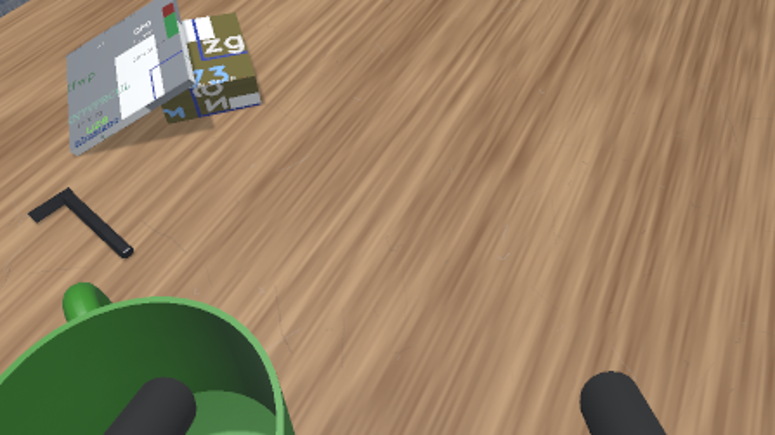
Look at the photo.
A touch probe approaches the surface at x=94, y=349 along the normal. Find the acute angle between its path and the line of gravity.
89°

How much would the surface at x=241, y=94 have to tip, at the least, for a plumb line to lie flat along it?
0°

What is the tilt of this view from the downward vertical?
33°

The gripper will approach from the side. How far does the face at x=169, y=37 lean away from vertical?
64°

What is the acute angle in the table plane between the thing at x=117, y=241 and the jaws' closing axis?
38°

